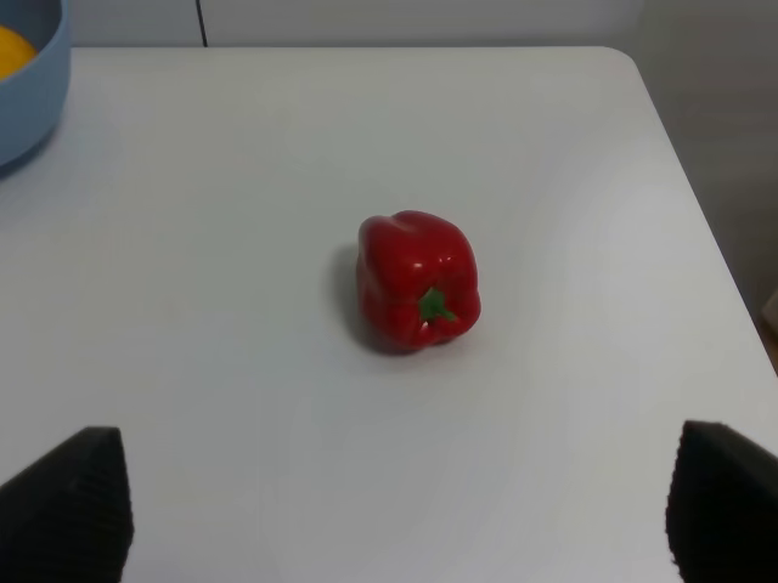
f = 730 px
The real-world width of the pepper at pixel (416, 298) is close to 7.3 centimetres.
